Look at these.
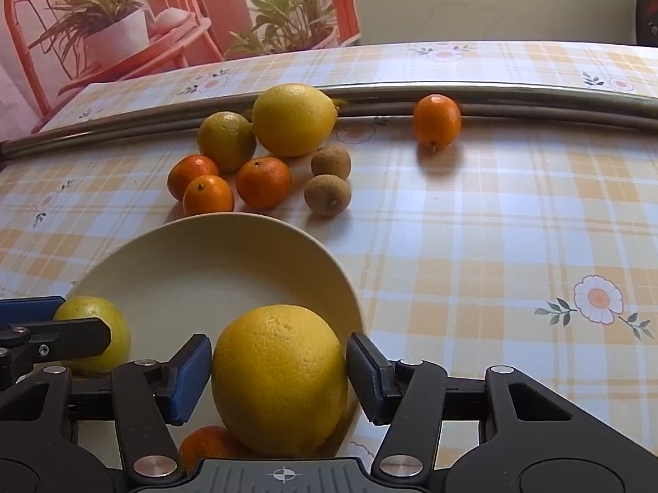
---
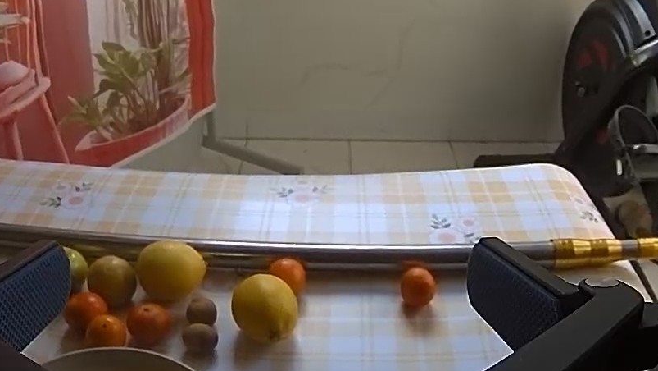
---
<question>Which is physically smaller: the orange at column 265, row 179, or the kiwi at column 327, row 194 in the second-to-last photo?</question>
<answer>kiwi</answer>
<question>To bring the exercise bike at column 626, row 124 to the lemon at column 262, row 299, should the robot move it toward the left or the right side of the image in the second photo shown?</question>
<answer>left</answer>
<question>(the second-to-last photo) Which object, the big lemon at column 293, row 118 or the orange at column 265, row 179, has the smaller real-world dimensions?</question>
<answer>orange</answer>
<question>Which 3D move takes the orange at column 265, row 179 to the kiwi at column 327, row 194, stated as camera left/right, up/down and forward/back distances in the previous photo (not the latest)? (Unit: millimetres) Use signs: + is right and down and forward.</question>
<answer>(39, 12, -19)</answer>
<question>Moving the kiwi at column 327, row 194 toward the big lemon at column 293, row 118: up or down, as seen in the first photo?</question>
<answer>up</answer>
